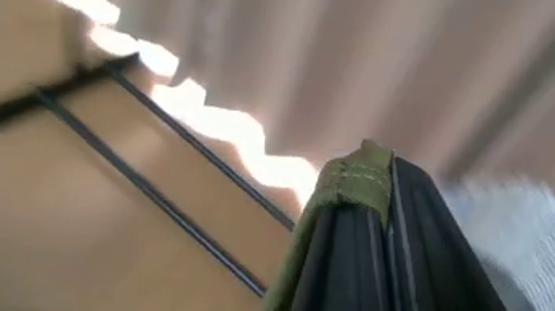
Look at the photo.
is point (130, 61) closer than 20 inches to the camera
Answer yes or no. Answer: no
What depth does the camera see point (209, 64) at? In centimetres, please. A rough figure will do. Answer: Close to 112 centimetres.
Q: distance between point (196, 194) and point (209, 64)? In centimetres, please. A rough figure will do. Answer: My estimate is 28 centimetres.
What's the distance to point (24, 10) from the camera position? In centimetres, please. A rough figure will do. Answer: The depth is 123 centimetres.
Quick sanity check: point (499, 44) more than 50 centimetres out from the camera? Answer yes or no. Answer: yes
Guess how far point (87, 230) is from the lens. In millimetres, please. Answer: Roughly 940 millimetres from the viewpoint.
